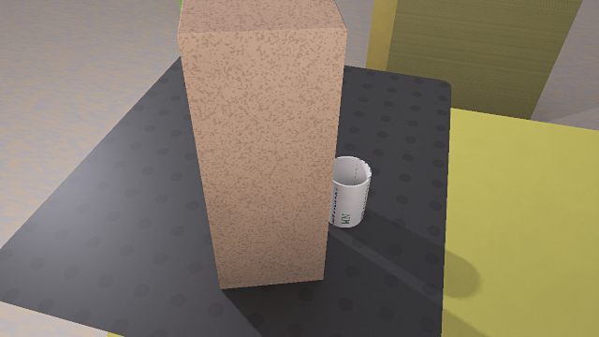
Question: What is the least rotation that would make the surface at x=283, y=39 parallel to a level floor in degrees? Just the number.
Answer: 90

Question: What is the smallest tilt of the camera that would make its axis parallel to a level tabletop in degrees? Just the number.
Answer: 43

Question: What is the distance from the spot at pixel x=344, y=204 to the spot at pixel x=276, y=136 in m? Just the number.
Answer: 0.153

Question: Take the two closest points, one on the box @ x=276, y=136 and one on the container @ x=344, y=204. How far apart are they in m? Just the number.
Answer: 0.013

